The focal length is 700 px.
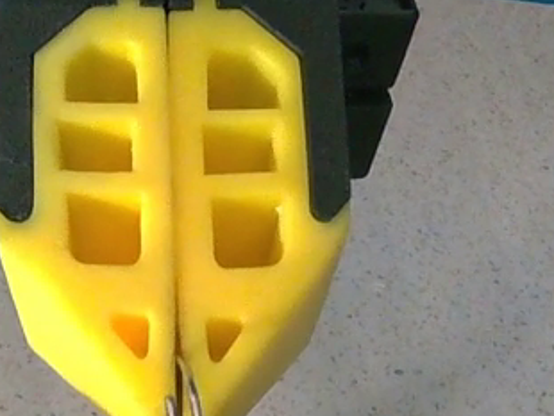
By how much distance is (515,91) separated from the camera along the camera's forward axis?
60.3 cm

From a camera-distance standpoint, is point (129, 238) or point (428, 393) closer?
point (129, 238)

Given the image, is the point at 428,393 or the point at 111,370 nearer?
the point at 111,370

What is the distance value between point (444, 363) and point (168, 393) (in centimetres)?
34.0

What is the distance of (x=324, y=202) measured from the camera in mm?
100

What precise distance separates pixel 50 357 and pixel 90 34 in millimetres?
48

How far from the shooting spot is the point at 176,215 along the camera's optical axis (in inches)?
3.77

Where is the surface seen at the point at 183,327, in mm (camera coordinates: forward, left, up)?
(91, 12, -16)

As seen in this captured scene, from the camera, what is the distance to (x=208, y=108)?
10.1 centimetres

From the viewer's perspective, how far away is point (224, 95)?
0.110 metres

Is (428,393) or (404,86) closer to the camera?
(428,393)

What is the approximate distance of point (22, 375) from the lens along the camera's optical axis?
327 mm

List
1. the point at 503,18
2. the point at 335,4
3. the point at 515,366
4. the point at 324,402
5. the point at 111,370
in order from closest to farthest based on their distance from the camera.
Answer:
1. the point at 111,370
2. the point at 335,4
3. the point at 324,402
4. the point at 515,366
5. the point at 503,18

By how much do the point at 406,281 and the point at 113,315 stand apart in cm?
36.4

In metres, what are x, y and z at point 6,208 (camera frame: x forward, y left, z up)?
(0.092, 0.037, 0.000)

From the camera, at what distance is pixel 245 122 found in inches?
3.98

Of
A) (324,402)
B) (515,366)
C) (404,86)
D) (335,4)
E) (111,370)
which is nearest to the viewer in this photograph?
(111,370)

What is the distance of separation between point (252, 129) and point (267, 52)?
12mm

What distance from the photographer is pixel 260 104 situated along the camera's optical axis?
0.362 ft

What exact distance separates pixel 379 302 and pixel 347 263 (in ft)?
0.102

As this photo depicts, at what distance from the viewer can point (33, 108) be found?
9.7cm

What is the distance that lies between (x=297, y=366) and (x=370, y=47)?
0.841 ft

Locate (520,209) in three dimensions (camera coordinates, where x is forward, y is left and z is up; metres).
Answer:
(0.509, -0.166, -0.003)
